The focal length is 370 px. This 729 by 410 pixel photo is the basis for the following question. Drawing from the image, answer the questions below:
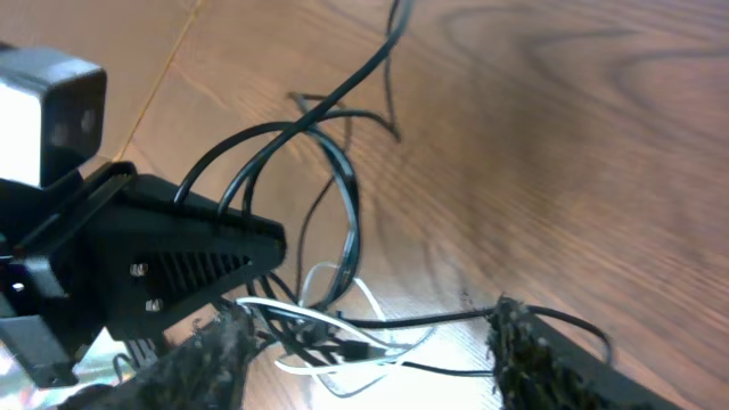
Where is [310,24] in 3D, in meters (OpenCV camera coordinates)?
(-0.082, -0.291, 0.599)

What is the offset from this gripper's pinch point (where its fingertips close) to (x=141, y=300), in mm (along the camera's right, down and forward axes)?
(-99, 9, 71)

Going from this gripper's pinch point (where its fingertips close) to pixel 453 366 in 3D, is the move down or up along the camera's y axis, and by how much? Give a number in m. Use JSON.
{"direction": "down", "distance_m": 0.129}

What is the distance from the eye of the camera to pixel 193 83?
2.470ft

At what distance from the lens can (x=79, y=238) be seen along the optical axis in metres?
0.15

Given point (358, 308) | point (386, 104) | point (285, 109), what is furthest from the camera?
point (285, 109)

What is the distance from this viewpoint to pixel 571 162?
1.158 ft

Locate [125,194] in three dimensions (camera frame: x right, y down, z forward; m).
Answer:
(-0.112, -0.004, 0.174)

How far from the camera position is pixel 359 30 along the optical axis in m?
0.54

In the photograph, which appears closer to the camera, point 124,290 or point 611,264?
point 124,290

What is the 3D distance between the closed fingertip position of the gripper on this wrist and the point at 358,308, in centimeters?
35.8

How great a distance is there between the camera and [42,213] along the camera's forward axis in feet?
0.52

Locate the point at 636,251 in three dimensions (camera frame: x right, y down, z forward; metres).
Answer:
(0.234, 0.041, 0.311)

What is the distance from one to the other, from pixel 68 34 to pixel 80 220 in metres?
0.76

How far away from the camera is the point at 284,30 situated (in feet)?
2.07

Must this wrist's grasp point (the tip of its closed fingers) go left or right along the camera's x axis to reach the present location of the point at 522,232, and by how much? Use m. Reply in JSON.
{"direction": "right", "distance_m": 0.159}

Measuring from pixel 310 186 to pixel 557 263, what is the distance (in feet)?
1.06

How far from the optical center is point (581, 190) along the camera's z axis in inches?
13.51

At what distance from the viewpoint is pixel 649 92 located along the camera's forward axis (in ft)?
1.08

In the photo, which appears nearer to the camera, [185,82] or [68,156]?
[68,156]

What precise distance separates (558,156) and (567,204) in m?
0.05

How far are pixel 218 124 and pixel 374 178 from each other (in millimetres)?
364

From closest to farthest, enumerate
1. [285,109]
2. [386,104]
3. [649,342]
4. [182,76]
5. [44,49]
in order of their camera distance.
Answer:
[44,49] < [649,342] < [386,104] < [285,109] < [182,76]

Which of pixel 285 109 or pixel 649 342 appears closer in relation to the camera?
pixel 649 342

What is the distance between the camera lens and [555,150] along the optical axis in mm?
363

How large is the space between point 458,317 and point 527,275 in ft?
0.27

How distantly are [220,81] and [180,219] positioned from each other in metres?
0.61
